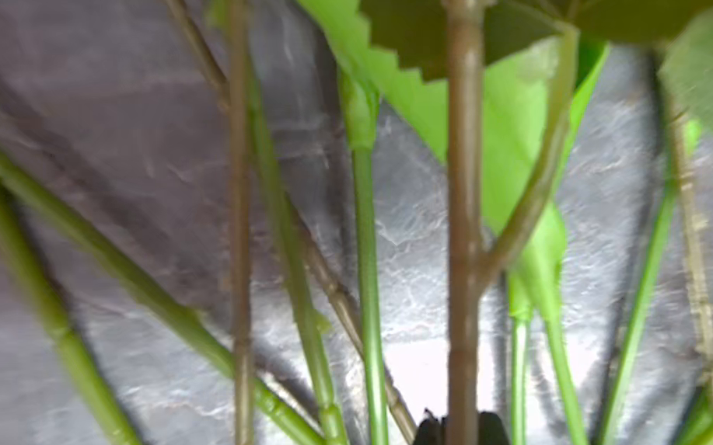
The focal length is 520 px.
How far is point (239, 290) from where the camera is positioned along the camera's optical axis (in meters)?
0.14

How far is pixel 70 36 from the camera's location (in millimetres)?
134

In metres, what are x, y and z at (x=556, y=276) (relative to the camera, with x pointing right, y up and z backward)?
(0.053, -0.013, -0.133)

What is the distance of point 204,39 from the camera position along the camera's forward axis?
0.445 ft

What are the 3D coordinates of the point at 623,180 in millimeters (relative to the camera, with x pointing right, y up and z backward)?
(83, 12, -150)

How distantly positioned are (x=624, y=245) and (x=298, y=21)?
115mm

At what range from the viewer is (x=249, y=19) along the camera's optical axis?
0.14 metres

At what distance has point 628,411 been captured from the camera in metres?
0.17

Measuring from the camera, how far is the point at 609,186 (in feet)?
0.49

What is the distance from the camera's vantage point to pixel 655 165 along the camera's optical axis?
0.15 metres

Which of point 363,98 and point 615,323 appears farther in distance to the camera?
point 615,323

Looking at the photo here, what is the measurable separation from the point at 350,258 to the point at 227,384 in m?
0.04

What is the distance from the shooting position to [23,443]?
6.12 inches

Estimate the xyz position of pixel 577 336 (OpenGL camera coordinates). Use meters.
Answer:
(0.069, -0.033, -0.160)

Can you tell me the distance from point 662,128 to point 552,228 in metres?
0.06

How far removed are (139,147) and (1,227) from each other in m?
0.03

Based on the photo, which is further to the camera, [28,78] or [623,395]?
[623,395]

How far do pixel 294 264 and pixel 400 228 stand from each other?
0.03m

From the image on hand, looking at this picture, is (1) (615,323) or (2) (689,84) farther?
(1) (615,323)

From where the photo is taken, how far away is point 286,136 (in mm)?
142

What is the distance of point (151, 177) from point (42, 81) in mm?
31
